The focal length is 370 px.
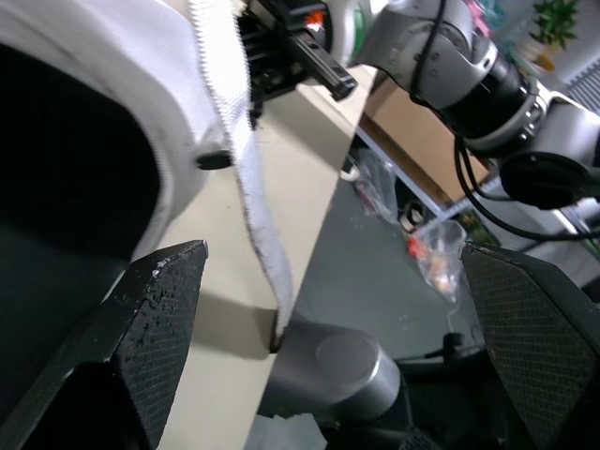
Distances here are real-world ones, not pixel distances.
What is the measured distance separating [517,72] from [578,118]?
6.2 cm

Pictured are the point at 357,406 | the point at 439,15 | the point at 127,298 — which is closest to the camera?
the point at 127,298

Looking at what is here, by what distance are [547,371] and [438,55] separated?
219 millimetres

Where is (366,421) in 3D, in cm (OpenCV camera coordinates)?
(6.0, 18.1, 33.8)

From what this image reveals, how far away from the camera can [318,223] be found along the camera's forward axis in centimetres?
23.5

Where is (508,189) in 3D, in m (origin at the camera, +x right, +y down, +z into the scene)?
(0.175, -0.030, 0.309)

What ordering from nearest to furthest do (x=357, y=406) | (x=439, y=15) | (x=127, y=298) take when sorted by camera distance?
(x=127, y=298), (x=439, y=15), (x=357, y=406)

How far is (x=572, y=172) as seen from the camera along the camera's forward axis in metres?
0.266

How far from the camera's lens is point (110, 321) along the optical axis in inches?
2.41

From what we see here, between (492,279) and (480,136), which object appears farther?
(480,136)

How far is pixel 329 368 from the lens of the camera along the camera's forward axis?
13.69 inches

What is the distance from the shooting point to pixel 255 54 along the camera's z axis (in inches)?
7.88

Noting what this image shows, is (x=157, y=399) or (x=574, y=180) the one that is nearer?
(x=157, y=399)

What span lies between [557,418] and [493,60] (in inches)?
9.45

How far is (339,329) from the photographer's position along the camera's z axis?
1.264 feet

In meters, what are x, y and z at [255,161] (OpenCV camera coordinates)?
(-0.013, -0.018, 0.107)

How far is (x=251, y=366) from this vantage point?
0.492 feet

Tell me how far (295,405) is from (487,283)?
316mm

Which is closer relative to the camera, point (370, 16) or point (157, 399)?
point (157, 399)

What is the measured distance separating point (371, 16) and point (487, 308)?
0.644ft

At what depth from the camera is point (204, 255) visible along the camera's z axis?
0.102 m

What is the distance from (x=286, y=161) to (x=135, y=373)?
0.200m

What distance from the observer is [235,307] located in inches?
6.33
